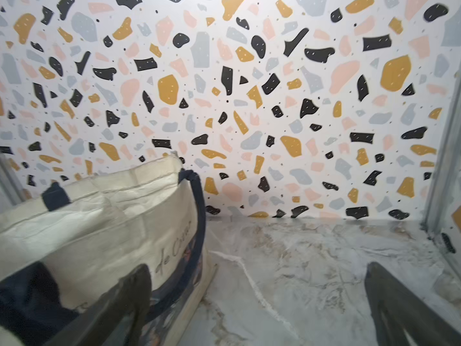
(1) Tell me the sideways offset of the bag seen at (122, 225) relative to the end effector.
a: 135 millimetres to the right
b: 135 millimetres to the left
Solution: b
(2) The navy fabric strap handle seen at (187, 174) closer than 94 millimetres to the fingertips?
a: No
b: Yes
Solution: a
(3) Does the TCP fall short of the bag after 150 millimetres along its heading?
a: Yes
b: No
Solution: b
